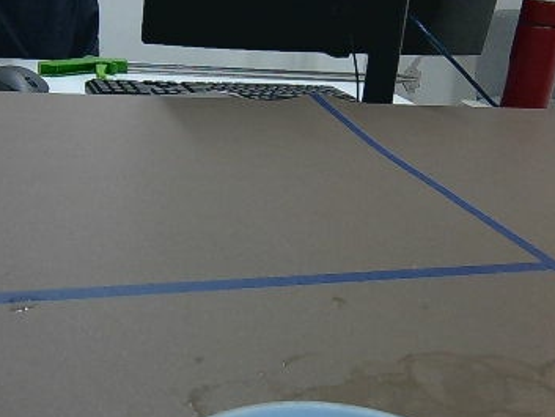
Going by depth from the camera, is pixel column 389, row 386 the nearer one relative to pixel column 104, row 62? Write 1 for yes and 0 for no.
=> 1
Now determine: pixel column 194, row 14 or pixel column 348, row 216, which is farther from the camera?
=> pixel column 194, row 14
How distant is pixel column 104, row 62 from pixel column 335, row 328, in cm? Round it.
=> about 104 cm
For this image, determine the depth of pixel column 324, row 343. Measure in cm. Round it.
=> about 33 cm
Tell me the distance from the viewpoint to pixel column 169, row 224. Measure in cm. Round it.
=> about 43 cm
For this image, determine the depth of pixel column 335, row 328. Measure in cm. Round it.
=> about 34 cm
